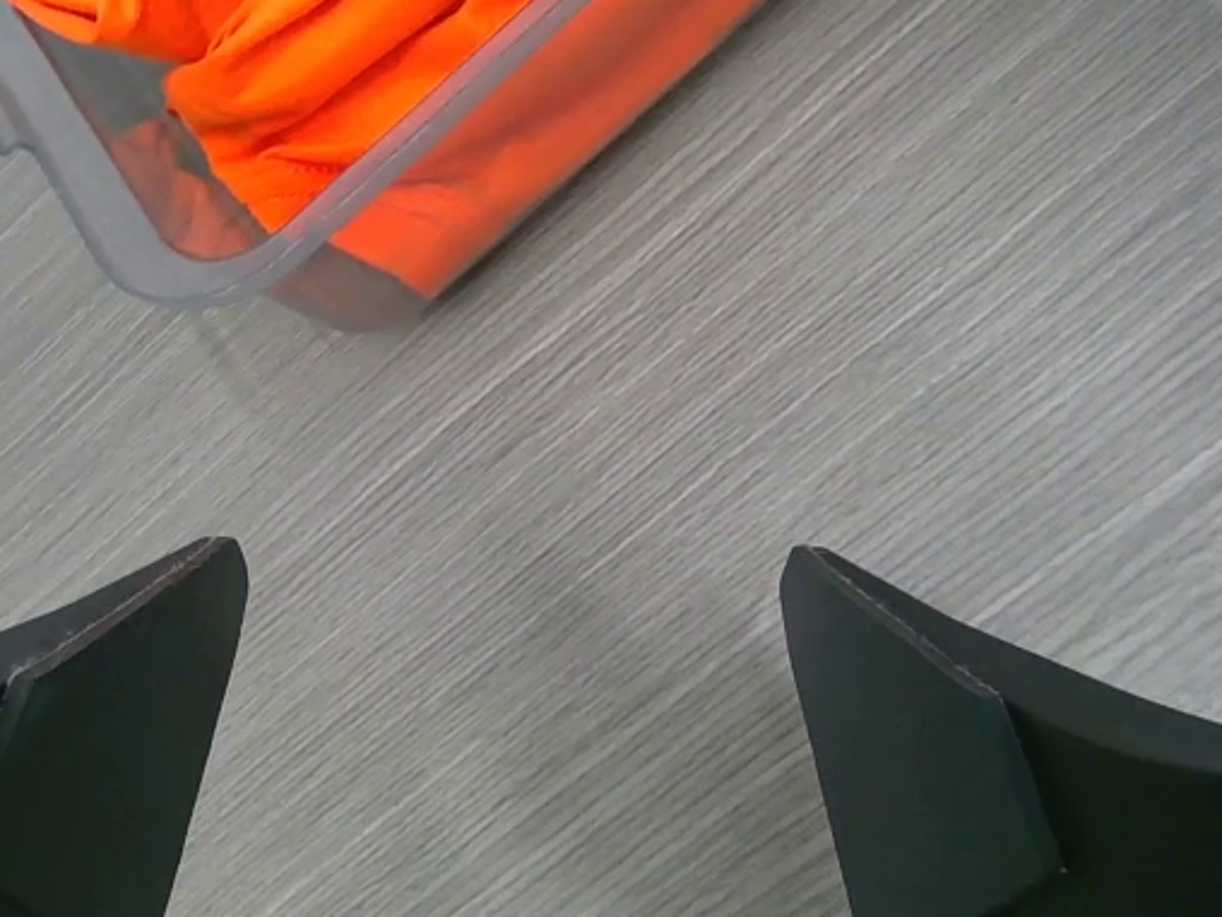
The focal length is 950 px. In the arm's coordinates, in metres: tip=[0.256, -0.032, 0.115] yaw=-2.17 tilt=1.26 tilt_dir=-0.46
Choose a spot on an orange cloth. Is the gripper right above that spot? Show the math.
Orange cloth: at (313, 8)
Spot straight below the gripper: (675, 662)
Error right in the image ~ -0.072 m
Error up in the image ~ 0.170 m
Image right, in the arm's axes = (cos(yaw), sin(yaw)) = (cos(-2.17), sin(-2.17)) = (-0.564, -0.826)
Image up, in the arm's axes = (-sin(yaw), cos(yaw)) = (0.826, -0.564)
Move = error right * image right + error up * image up = -0.072 * (-0.564, -0.826) + 0.170 * (0.826, -0.564) = (0.181, -0.036) m
Goal = tip + move = (0.256, -0.032) + (0.181, -0.036) = (0.437, -0.068) m
Distance to move = sqrt(0.181**2 + (-0.036)**2) = 0.185 m
Lined up (within 0.02 m)? 0.185 >= 0.02, so no
